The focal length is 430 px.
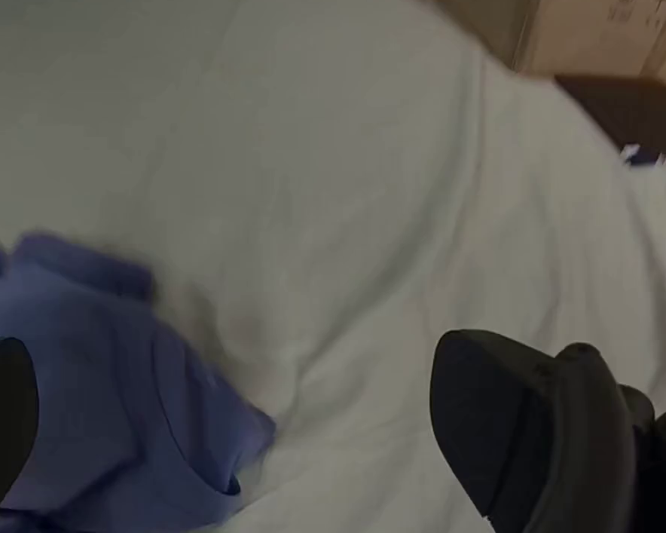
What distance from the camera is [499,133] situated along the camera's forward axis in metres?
0.41

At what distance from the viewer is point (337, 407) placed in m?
0.25

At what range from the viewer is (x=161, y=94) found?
15.53 inches

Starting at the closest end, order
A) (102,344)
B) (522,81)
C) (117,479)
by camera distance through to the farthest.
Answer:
(117,479)
(102,344)
(522,81)

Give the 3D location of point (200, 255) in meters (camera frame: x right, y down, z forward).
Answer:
(-0.092, -0.006, 0.294)

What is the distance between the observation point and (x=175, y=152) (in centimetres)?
34.9

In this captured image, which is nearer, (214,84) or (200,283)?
(200,283)

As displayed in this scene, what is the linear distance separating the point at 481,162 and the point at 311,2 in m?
0.39

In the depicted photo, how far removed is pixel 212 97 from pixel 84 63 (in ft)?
0.64

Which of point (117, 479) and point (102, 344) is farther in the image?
point (102, 344)

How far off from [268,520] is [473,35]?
0.61 metres

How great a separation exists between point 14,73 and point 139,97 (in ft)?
0.68

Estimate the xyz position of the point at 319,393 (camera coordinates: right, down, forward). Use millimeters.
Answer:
(-6, 75, 254)

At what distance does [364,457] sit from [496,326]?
4.84 inches

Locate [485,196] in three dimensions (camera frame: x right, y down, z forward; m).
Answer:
(0.132, -0.053, 0.355)

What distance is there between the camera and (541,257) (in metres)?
0.33

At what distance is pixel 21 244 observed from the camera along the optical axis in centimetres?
25.9

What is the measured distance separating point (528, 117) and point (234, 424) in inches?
16.38

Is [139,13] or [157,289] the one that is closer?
[157,289]

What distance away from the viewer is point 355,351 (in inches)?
10.68

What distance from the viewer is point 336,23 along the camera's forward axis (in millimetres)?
522

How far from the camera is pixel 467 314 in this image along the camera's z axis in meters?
0.29

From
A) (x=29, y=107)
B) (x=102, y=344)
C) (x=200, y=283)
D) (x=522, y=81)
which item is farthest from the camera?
(x=522, y=81)
